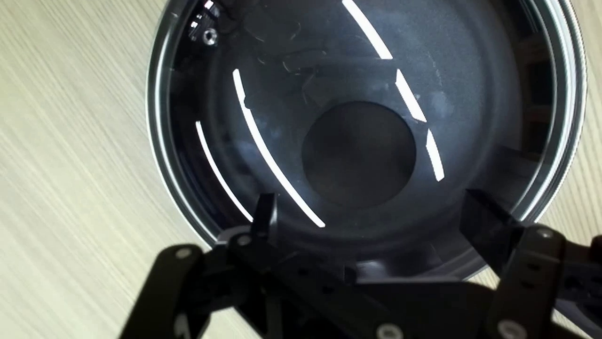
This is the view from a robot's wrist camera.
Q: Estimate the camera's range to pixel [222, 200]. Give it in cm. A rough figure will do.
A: Approx. 29 centimeters.
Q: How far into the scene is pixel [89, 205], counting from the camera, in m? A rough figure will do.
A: Approx. 0.34 meters.
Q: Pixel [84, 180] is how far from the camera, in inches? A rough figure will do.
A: Approx. 13 inches.
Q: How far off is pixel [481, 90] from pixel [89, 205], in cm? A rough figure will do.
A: Approx. 37 centimeters.
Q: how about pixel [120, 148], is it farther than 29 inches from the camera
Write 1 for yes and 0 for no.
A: 0
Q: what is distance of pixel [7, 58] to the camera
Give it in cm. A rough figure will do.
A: Approx. 29 centimeters.
